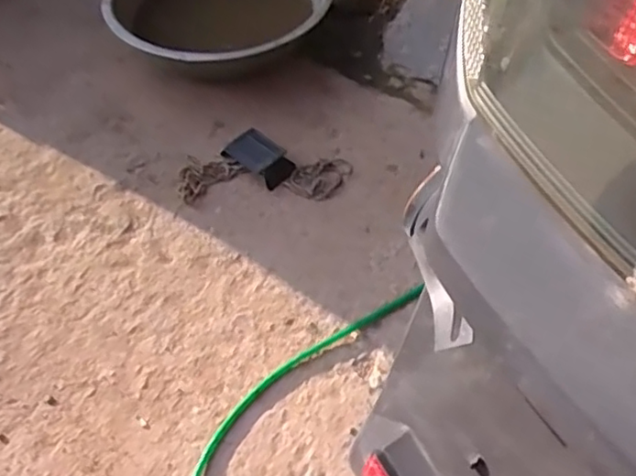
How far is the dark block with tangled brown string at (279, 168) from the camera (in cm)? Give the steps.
Edge pixels: (178, 174), (353, 169)
Actual span ~ 25.7 cm
Apparent span = sqrt((353 - 178)**2 + (174 - 169)**2) = 175 px
Focal length ~ 620 px
Distance from the camera = focal length * actual span / apparent span = 620 * 25.7 / 175 = 91.1 cm
